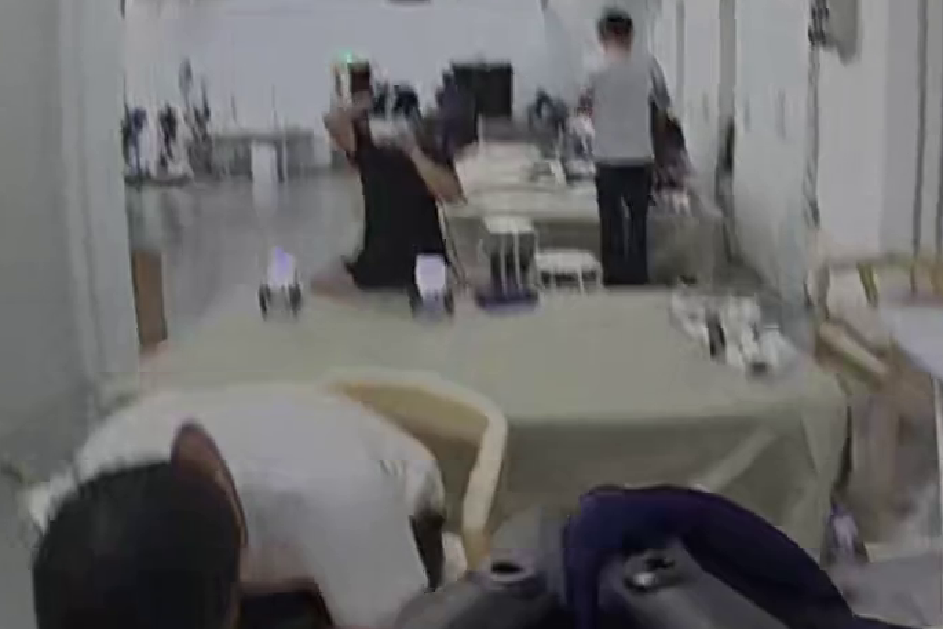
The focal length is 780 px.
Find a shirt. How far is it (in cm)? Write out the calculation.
Pixel: (628, 88)
Edge pixels: (620, 55), (636, 163)
Span in the image = sqrt((636 - 620)**2 + (163 - 55)**2) = 109 px
True span ~ 67.1 cm
Distance from the camera = focal length * true span / span in the image = 780 * 67.1 / 109 = 480.2 cm
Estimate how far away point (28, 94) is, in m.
2.576
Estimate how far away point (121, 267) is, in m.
3.288
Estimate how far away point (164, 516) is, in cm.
60.8
